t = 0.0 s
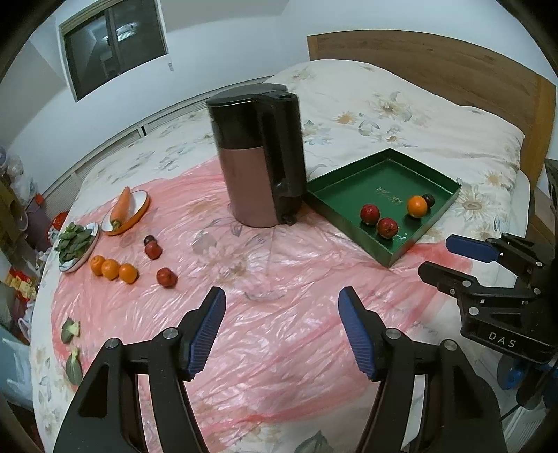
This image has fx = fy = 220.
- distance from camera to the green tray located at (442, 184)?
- 38.3 centimeters
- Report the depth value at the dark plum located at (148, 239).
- 37.2 centimeters
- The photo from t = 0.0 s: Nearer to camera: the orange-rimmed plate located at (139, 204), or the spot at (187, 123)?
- The orange-rimmed plate located at (139, 204)
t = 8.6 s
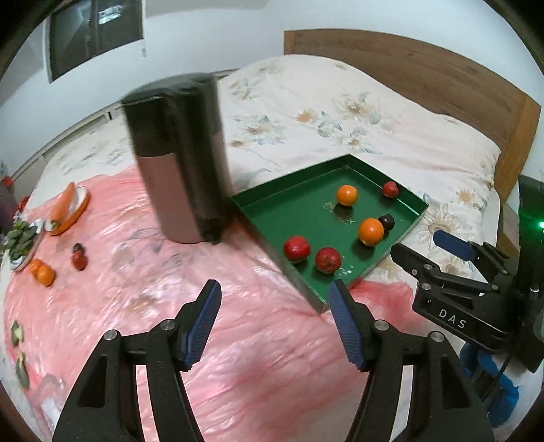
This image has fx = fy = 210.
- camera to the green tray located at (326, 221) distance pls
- 33.0 centimeters
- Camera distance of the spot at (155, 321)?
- 20.7 centimeters
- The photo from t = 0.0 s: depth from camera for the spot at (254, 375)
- 19.6 centimeters
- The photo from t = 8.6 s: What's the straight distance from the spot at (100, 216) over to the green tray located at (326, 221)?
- 46.2 centimeters
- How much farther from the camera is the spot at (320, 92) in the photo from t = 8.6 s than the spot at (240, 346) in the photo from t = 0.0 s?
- 43.3 centimeters
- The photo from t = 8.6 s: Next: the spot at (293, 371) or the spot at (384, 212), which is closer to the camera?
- The spot at (293, 371)
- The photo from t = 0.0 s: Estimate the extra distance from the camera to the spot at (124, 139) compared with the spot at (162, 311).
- 115.4 centimeters
